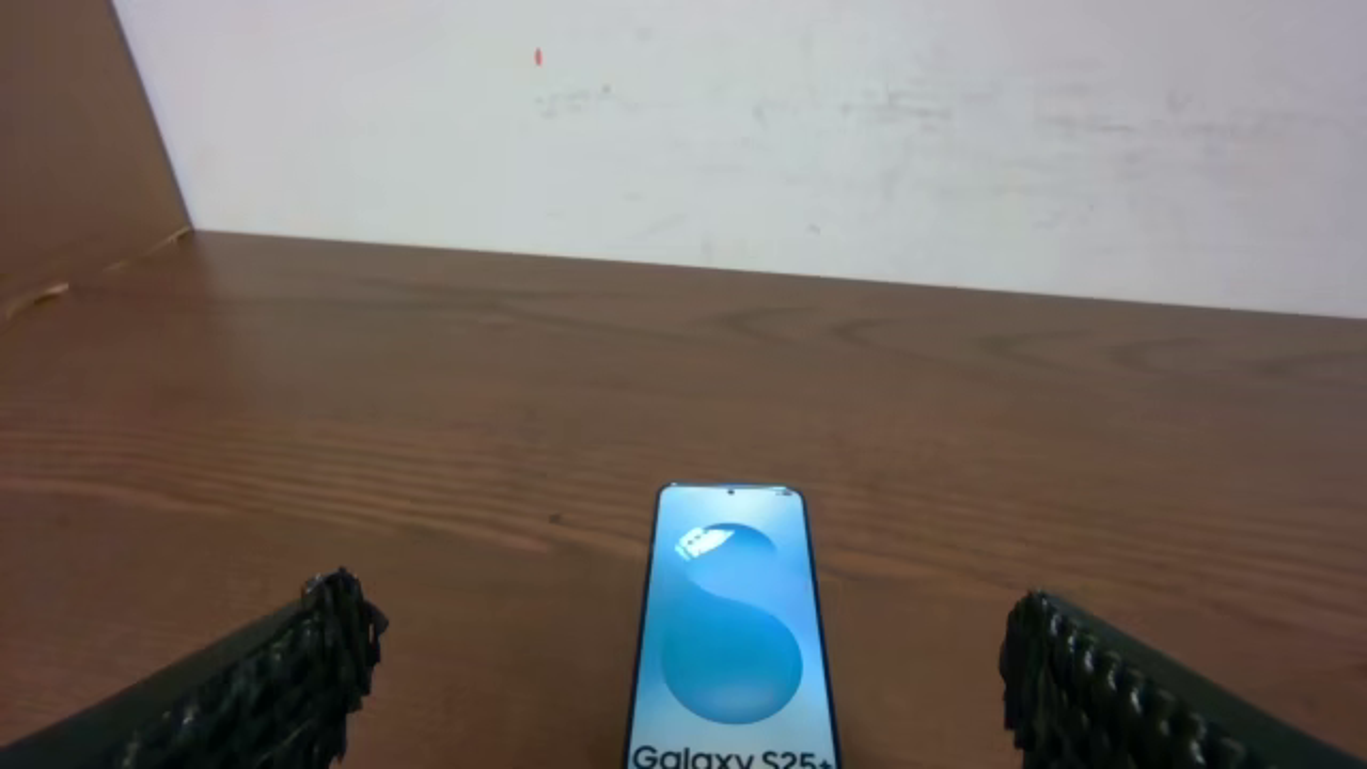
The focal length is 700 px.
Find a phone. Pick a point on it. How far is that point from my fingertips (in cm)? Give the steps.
Where the fingertips would meet: pixel (682, 631), depth ≈ 9.5 cm
Phone: pixel (727, 639), depth ≈ 27.7 cm
Ahead = object depth - fingertip depth = 27.7 - 9.5 = 18.2 cm
Right of the fingertips ≈ 1.6 cm
Down from the fingertips ≈ 6.8 cm
Distance = sqrt(ahead^2 + right^2 + down^2) = sqrt(18.2^2 + 1.6^2 + 6.8^2) = 19.5 cm
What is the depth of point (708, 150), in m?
0.57
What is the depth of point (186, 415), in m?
0.41
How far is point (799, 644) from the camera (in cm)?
27.6
